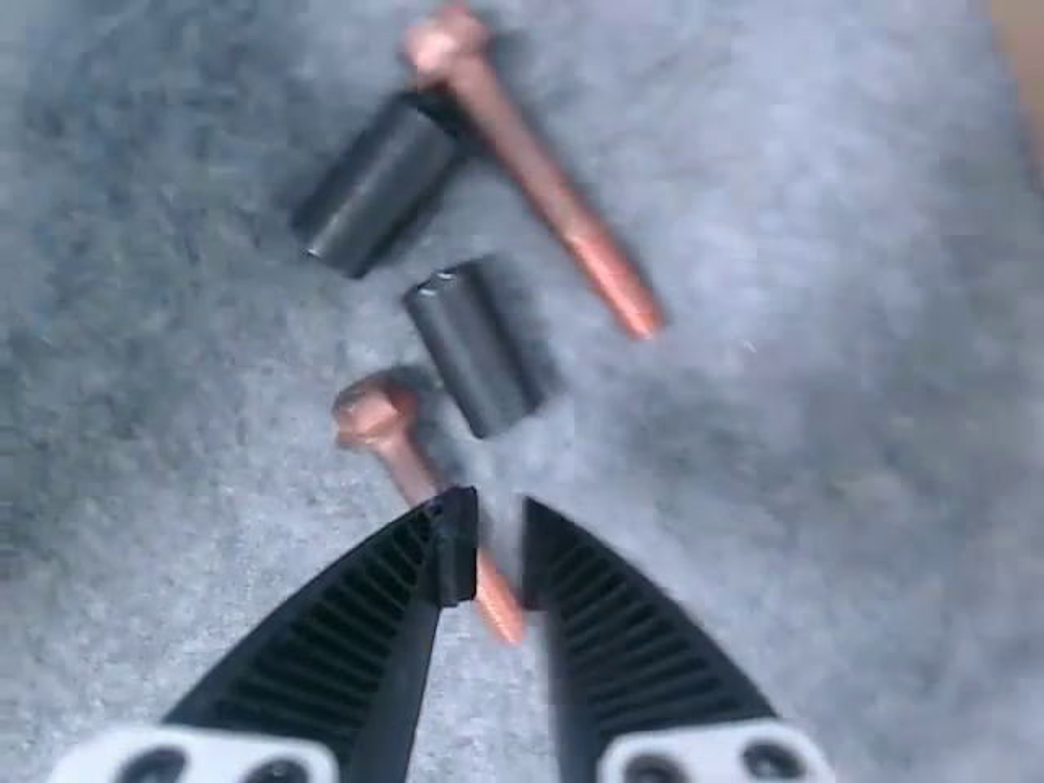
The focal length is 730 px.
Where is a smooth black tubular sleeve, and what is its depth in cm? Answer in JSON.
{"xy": [459, 322], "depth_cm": 14.6}
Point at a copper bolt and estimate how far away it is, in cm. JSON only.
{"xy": [444, 44], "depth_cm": 13.1}
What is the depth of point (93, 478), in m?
0.171
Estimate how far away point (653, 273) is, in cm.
16.0
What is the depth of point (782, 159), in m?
0.154
